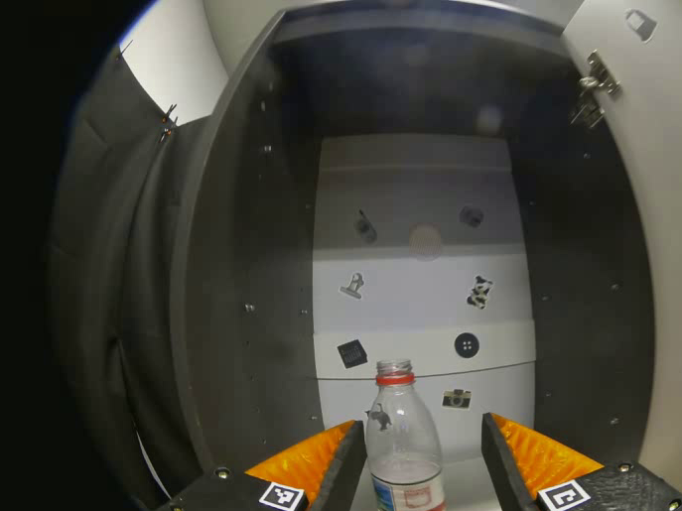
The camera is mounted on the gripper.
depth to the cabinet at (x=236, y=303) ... 23 cm
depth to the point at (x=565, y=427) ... 27 cm
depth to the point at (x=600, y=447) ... 19 cm
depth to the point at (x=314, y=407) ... 38 cm
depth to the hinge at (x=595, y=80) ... 19 cm
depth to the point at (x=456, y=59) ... 29 cm
